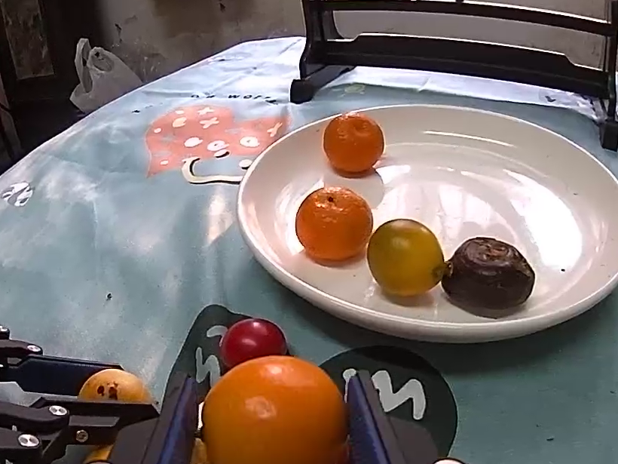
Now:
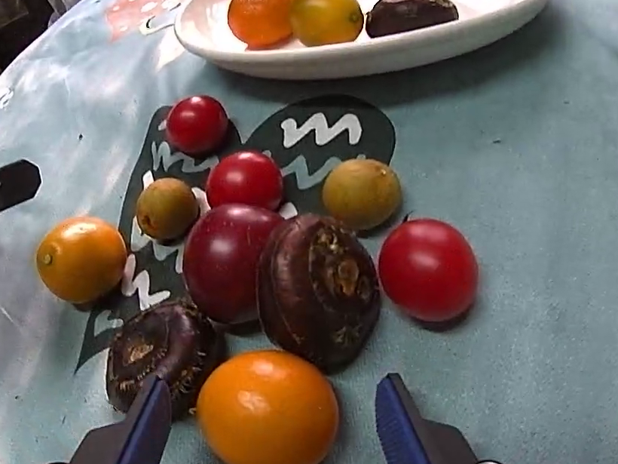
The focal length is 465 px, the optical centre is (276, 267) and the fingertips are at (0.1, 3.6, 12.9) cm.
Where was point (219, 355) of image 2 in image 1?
out of view
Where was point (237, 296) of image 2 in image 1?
out of view
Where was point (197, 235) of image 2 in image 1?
out of view
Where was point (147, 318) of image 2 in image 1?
out of view
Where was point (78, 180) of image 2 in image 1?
[106, 356]
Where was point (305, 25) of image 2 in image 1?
[383, 261]
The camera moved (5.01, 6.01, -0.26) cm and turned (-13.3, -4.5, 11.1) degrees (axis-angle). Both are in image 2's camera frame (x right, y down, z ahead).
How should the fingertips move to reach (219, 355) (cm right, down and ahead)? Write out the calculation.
In image 1: out of view, so can't triangulate
Depth by eye ≈ 14.6 cm
Right of the camera = (x - centre x) * depth / focal length = (219 - 276) * 14.6 / 465 = -1.8 cm
Down from the camera = (y - centre y) * depth / focal length = (355 - 267) * 14.6 / 465 = 2.8 cm
Offset = (right, down, depth) - fingertips = (-1.8, 2.8, 14.6) - (0.1, 3.6, 12.9) = (-1.9, -0.8, 1.7) cm
Between the fingers? no
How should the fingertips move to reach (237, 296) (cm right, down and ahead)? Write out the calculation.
In image 1: out of view, so can't triangulate
Depth by eye ≈ 14.0 cm
Right of the camera = (x - centre x) * depth / focal length = (237 - 276) * 14.0 / 465 = -1.2 cm
Down from the camera = (y - centre y) * depth / focal length = (296 - 267) * 14.0 / 465 = 0.9 cm
Offset = (right, down, depth) - fingertips = (-1.2, 0.9, 14.0) - (0.1, 3.6, 12.9) = (-1.3, -2.7, 1.1) cm
Between the fingers? no
